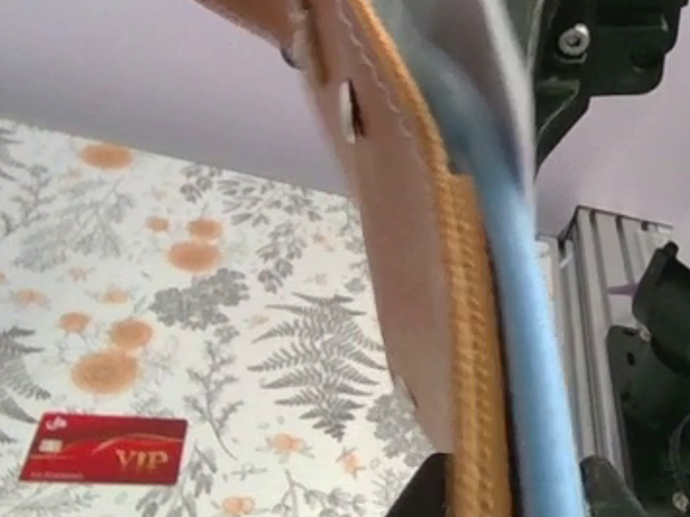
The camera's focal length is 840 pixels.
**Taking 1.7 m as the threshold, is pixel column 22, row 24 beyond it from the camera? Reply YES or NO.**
NO

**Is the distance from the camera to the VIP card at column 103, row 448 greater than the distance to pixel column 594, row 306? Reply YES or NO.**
NO

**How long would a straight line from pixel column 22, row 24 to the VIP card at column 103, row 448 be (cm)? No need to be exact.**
51 cm

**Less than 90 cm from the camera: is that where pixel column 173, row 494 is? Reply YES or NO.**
YES

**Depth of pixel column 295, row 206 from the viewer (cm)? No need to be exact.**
81 cm

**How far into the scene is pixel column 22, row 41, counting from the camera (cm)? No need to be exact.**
89 cm

